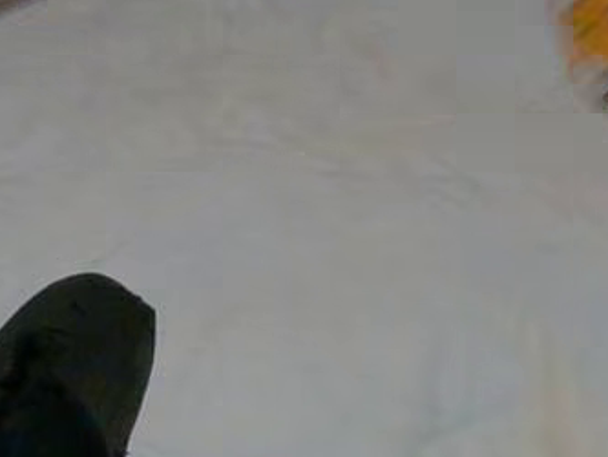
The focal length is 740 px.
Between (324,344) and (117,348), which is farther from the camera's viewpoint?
(324,344)

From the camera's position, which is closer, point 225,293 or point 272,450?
point 272,450

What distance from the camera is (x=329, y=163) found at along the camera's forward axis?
1.995 ft

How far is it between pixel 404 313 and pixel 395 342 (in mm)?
28

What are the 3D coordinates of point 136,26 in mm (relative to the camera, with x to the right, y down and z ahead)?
(-203, -244, 920)

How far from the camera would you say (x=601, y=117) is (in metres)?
0.70

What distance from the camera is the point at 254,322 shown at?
427 millimetres

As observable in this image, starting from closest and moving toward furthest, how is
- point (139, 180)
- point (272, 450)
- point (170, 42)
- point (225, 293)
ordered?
point (272, 450), point (225, 293), point (139, 180), point (170, 42)

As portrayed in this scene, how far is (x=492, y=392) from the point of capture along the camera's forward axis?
1.244 ft

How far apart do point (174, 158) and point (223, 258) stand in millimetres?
157

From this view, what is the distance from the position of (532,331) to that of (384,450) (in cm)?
12.9

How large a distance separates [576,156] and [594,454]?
0.34 meters

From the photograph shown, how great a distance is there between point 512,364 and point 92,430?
1.146ft

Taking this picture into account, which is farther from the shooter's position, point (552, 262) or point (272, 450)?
point (552, 262)

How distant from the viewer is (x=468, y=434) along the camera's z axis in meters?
0.35

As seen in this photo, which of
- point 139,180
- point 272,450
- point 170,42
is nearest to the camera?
point 272,450

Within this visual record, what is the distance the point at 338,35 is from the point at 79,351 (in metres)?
0.85

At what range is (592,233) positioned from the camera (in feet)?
1.70

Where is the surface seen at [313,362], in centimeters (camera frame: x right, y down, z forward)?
(0.5, 7.3, 39.8)

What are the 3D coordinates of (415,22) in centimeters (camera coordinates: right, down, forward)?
(14.2, -25.9, 94.2)

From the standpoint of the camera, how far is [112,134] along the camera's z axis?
0.65 m

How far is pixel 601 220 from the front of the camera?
1.751 ft

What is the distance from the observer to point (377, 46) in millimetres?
871
